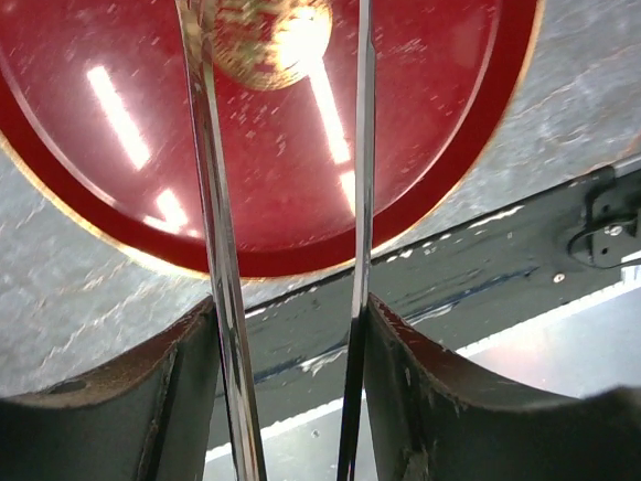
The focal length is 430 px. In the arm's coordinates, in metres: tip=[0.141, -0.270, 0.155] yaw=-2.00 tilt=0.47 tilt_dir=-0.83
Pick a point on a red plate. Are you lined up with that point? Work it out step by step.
Red plate: at (76, 76)
Going straight down, the gripper lands at: (248, 189)
Offset right in the picture ≈ -0.089 m
Offset up in the picture ≈ 0.069 m
Picture right, in the arm's axes = (cos(yaw), sin(yaw)) = (cos(-2.00), sin(-2.00)) = (-0.416, -0.909)
Picture up, in the arm's axes = (-sin(yaw), cos(yaw)) = (0.909, -0.416)
Move = offset right × picture right + offset up × picture up = -0.089 × (-0.416, -0.909) + 0.069 × (0.909, -0.416) = (0.100, 0.052) m
New position = tip + move = (0.141, -0.270) + (0.100, 0.052) = (0.241, -0.218) m
Length of the move = √(0.100² + 0.052²) = 0.113 m
Lined up (within 0.02 m)? 0.113 ≥ 0.02, so no
